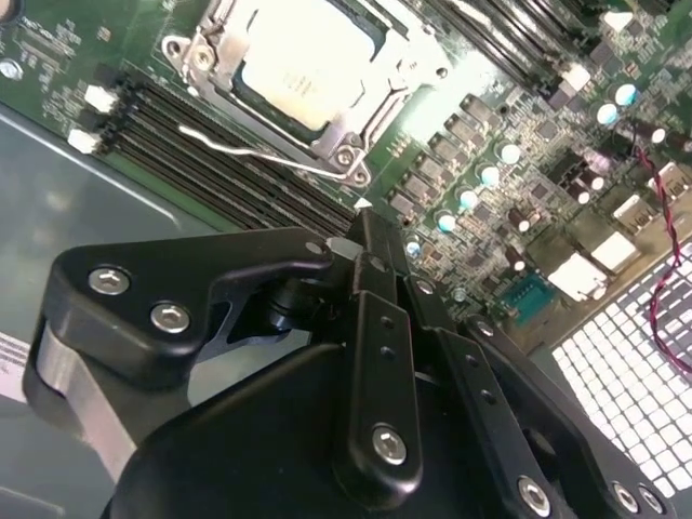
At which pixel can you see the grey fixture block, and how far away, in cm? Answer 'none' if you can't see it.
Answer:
none
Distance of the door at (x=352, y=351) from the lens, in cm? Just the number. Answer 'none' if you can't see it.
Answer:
none
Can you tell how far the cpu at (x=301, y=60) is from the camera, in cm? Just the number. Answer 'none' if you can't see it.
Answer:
16.9
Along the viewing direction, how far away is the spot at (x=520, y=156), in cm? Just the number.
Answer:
19.6
